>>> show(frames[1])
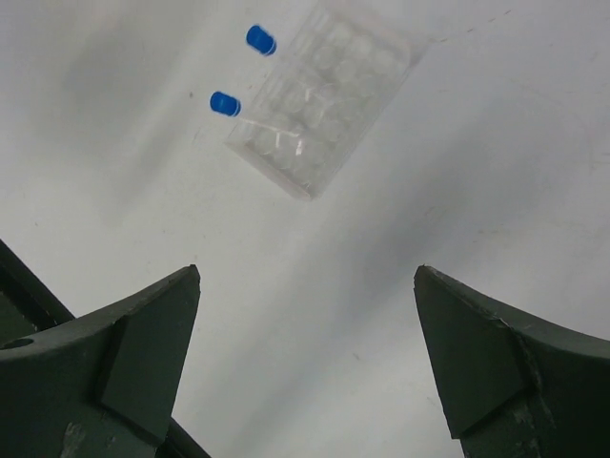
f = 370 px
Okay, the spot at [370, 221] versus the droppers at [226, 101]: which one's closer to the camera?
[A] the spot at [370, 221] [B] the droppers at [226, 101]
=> [B] the droppers at [226, 101]
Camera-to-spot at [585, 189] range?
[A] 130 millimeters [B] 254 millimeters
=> [B] 254 millimeters
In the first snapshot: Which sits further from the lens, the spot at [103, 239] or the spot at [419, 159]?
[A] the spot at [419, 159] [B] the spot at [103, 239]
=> [B] the spot at [103, 239]
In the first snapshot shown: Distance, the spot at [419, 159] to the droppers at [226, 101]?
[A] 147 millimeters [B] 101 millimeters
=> [A] 147 millimeters
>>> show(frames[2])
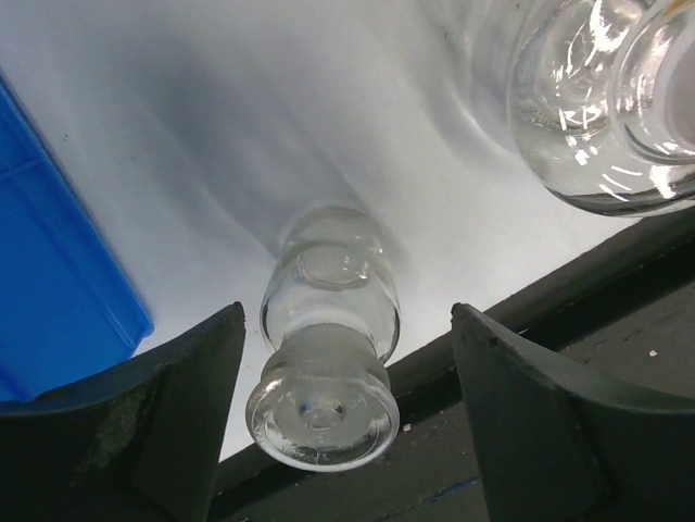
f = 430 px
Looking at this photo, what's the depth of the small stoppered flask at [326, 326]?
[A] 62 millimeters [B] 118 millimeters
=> [B] 118 millimeters
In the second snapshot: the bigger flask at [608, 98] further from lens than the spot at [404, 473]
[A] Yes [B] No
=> [B] No
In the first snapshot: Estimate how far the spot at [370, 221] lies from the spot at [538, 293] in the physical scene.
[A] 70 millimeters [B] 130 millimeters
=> [B] 130 millimeters
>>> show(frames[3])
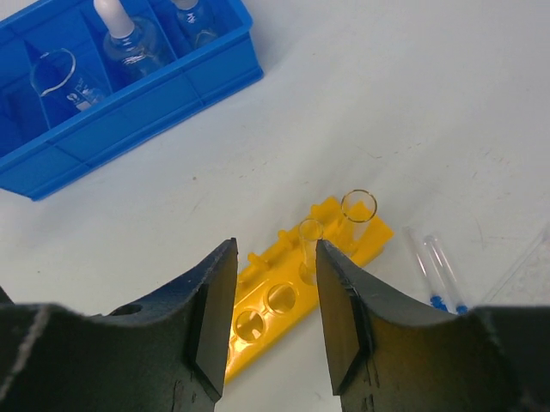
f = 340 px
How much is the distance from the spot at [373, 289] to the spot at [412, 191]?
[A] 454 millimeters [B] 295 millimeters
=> [B] 295 millimeters
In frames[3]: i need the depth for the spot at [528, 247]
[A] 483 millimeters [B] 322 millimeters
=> [B] 322 millimeters
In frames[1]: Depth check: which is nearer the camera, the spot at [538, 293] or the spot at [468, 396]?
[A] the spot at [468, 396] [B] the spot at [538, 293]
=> [A] the spot at [468, 396]
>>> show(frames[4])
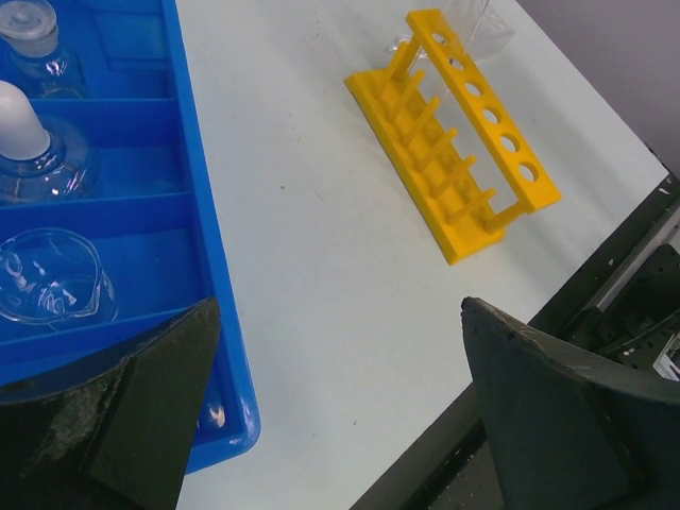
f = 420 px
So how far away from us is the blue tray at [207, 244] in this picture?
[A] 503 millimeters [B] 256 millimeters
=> [B] 256 millimeters
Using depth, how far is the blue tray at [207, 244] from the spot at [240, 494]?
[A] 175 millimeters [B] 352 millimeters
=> [A] 175 millimeters
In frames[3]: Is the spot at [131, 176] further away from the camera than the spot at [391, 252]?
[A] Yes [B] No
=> [A] Yes
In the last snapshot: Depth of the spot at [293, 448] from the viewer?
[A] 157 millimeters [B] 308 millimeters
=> [B] 308 millimeters
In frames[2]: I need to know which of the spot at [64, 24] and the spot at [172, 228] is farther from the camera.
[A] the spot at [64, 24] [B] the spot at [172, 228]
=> [B] the spot at [172, 228]
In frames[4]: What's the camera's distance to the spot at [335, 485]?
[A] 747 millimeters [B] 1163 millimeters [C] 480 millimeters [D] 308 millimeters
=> [D] 308 millimeters
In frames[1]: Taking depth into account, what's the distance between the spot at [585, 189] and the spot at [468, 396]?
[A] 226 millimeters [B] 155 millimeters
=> [A] 226 millimeters
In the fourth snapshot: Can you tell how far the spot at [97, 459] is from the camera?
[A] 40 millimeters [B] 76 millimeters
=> [B] 76 millimeters
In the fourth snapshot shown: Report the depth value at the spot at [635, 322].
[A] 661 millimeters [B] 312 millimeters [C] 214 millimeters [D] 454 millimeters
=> [D] 454 millimeters
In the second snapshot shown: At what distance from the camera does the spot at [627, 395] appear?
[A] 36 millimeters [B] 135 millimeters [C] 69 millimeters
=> [C] 69 millimeters
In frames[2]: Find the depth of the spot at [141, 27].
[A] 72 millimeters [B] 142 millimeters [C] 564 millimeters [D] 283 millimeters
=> [B] 142 millimeters
